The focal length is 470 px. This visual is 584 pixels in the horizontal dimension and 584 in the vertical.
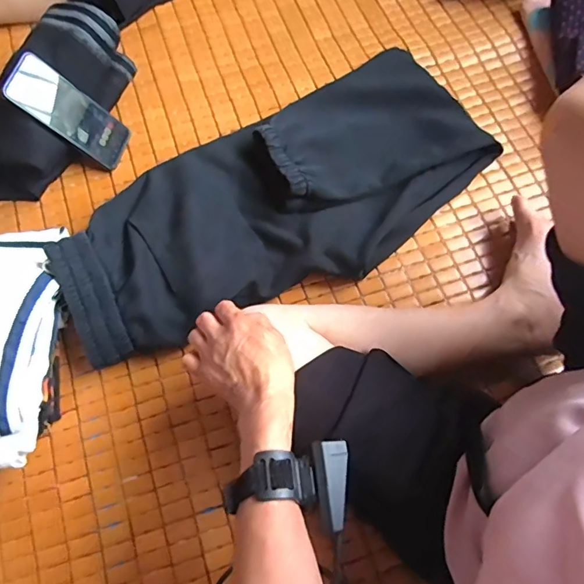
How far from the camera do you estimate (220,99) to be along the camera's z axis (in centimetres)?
76.1

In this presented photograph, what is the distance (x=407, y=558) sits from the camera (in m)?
0.492

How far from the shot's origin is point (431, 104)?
2.351 ft

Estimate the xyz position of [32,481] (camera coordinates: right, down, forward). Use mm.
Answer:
(-299, 219, 539)

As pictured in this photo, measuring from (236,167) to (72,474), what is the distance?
447 mm

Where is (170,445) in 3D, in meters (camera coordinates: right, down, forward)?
(-0.144, 0.182, 0.554)

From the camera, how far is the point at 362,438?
46.8 cm

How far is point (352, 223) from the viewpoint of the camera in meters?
0.636

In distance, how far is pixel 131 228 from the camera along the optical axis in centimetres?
61.1

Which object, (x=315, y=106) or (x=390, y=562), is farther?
(x=315, y=106)

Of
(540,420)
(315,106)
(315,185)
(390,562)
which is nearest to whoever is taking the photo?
(540,420)

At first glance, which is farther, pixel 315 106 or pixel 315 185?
pixel 315 106

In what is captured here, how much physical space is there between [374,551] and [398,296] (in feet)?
1.006

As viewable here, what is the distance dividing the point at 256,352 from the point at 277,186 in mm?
318

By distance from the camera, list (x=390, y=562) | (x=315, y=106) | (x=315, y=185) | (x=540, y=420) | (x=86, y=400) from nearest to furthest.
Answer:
(x=540, y=420) < (x=390, y=562) < (x=86, y=400) < (x=315, y=185) < (x=315, y=106)

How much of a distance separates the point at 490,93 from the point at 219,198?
0.489 meters

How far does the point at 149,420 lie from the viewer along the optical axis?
56.3 centimetres

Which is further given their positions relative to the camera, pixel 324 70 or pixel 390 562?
pixel 324 70

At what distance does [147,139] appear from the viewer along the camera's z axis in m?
0.720

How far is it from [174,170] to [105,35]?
22.0 centimetres

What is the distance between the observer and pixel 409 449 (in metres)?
0.476

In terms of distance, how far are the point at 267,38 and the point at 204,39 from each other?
0.358 ft

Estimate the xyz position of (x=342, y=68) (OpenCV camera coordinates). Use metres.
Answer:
(0.086, -0.377, 0.785)
